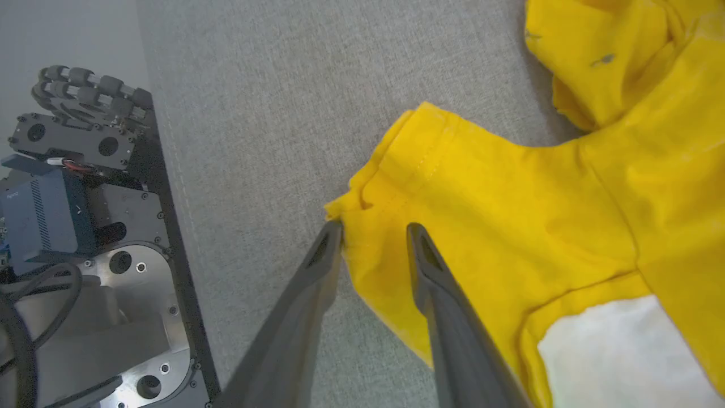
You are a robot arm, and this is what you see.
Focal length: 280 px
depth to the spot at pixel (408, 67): 4.9 inches.
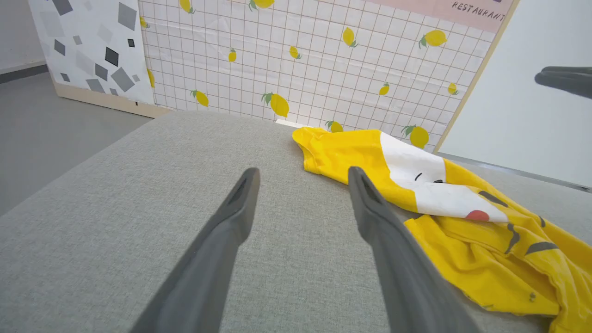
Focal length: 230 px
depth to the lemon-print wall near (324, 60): 32.1 inches.
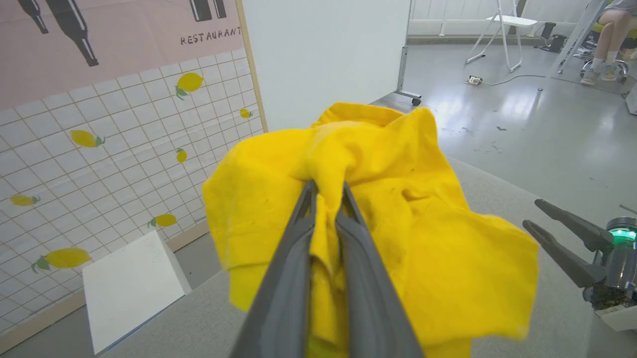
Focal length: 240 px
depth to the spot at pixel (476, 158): 50.7 inches.
